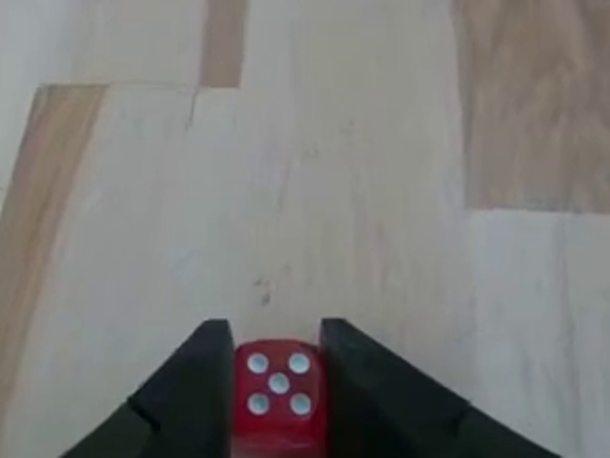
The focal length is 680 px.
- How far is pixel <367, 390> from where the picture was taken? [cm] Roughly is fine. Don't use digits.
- Eight centimetres.
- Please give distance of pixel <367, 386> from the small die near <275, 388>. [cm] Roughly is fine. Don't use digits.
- Two centimetres.
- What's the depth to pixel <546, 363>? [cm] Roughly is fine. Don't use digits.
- Eleven centimetres.
